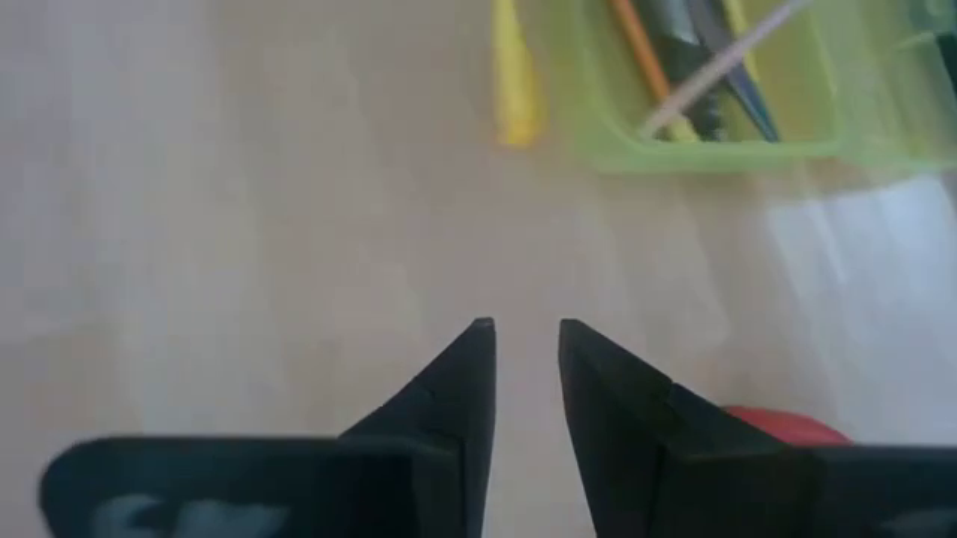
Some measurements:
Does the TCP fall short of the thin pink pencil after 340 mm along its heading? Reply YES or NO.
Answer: NO
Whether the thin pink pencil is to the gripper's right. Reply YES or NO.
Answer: YES
